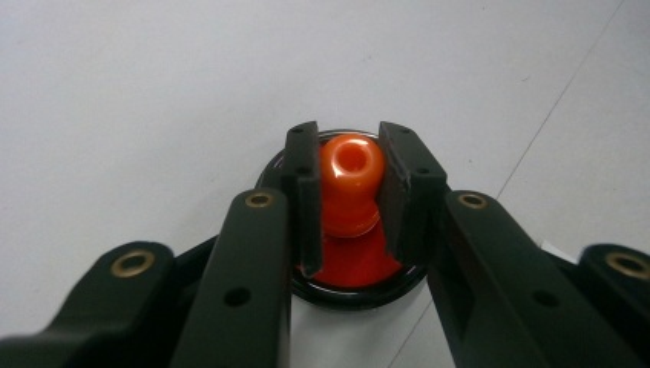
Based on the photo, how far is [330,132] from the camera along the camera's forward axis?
0.133m

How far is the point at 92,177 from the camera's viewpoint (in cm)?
13.2

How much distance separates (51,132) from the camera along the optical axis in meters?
0.141

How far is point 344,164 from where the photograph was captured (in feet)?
0.335

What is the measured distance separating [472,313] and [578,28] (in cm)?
20.0

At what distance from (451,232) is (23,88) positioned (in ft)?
0.632

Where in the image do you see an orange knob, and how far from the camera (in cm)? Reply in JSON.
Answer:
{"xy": [348, 180], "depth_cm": 9.8}

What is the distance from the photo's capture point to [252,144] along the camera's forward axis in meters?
0.141

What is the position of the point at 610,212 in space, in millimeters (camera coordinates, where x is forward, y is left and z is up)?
(131, -114, -12)

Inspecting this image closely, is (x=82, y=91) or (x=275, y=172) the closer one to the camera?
(x=275, y=172)

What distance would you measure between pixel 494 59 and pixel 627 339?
153 mm

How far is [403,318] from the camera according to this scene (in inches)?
4.34

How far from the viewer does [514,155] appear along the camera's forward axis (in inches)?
5.60

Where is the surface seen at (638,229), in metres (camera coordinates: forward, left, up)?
(0.128, -0.122, -0.018)

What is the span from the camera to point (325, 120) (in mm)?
148

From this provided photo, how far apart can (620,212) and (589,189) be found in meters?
0.013

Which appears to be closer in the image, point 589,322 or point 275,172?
point 589,322

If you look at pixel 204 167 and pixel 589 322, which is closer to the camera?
pixel 589 322
